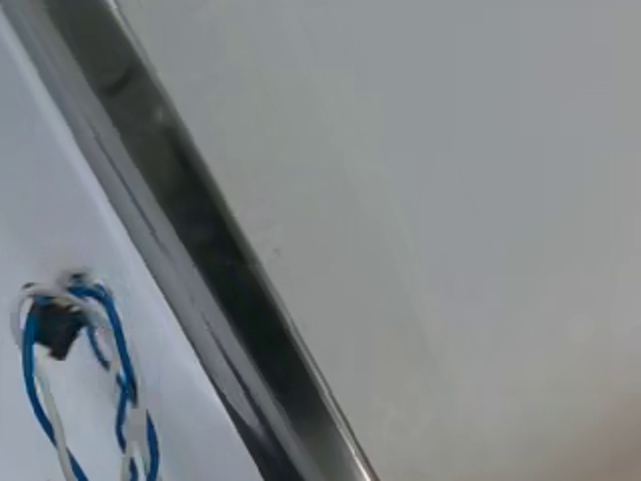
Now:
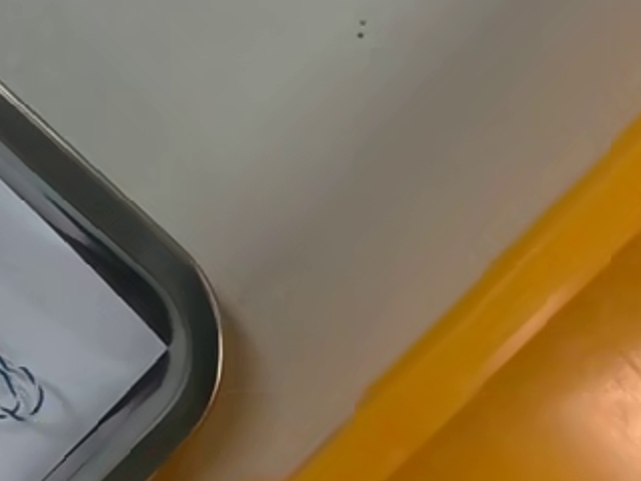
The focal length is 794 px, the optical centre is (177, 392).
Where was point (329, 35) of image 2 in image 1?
[623, 332]
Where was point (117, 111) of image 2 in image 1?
[364, 333]
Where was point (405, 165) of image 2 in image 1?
out of view
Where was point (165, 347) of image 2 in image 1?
out of view
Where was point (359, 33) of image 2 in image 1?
out of view
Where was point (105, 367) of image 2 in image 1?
out of view
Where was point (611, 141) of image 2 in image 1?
out of view
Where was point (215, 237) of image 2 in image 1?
out of view
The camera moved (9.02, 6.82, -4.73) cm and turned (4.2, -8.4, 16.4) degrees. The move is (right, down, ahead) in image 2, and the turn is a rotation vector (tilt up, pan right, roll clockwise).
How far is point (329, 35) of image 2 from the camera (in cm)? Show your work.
Match in image 1: (623, 332)
Lens distortion: small
With the camera's turn undone = (623, 332) rotated by (-4.2, 8.4, -16.4) degrees = (753, 235)
Shift in x = 753 − 329 = 424 px
Pixels from centre = 753 − 177 = 576 px
Depth = (focal length × move right − pixels from centre × move ahead) ÷ shift = (794 × 9.02 − 576 × (-4.73)) ÷ 424 = (7161.88 − (-2724.48)) ÷ 424 = 9886.36 ÷ 424 = 23.3 cm
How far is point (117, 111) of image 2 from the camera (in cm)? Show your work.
Match in image 1: (364, 333)
Lens distortion: small
With the camera's turn undone = (364, 333) rotated by (-4.2, 8.4, -16.4) degrees = (472, 320)
Shift in x = 472 − 117 = 355 px
Pixels from centre = 472 − 177 = 295 px
Depth = (focal length × move right − pixels from centre × move ahead) ÷ shift = (794 × 9.02 − 295 × (-4.73)) ÷ 355 = (7161.88 − (-1395.35)) ÷ 355 = 8557.23 ÷ 355 = 24.1 cm
